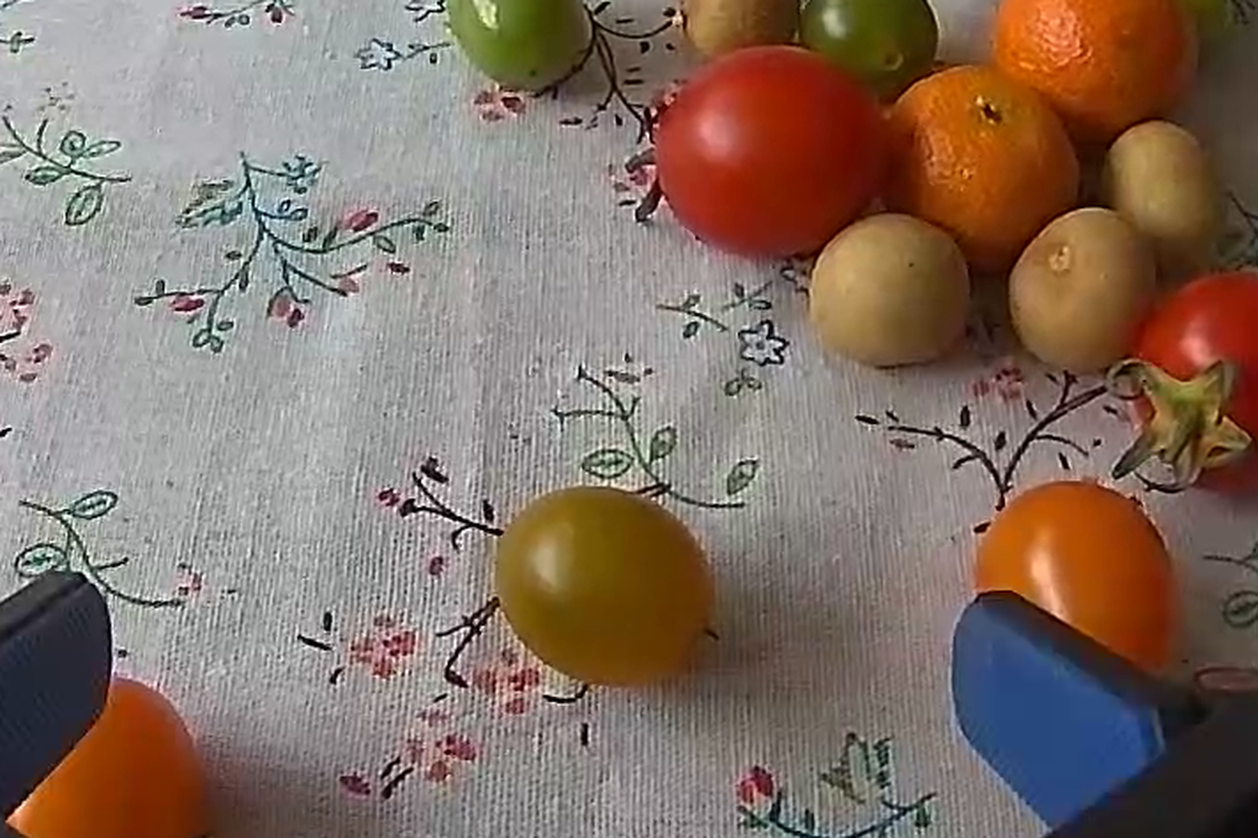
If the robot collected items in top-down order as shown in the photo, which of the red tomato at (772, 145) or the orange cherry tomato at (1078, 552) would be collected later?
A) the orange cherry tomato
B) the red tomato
A)
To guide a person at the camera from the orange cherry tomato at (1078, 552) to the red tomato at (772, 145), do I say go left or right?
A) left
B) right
A)
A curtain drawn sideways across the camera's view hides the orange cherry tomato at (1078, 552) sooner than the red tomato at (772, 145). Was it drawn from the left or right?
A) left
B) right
B)
